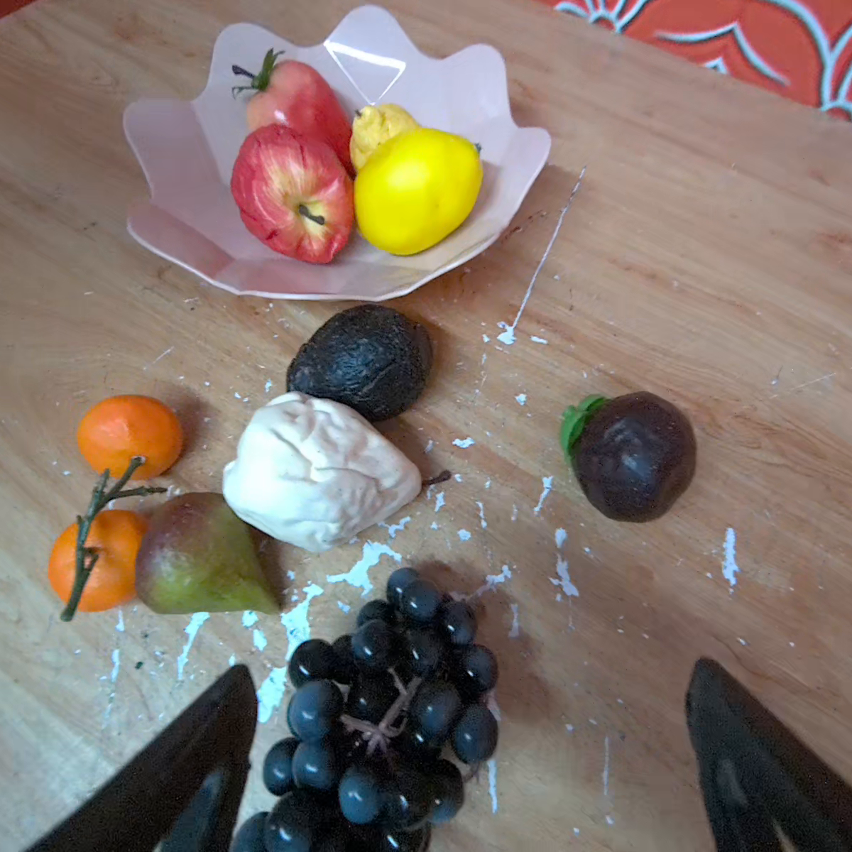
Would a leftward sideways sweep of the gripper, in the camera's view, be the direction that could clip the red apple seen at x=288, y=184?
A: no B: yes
B
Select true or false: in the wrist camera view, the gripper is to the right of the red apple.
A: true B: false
A
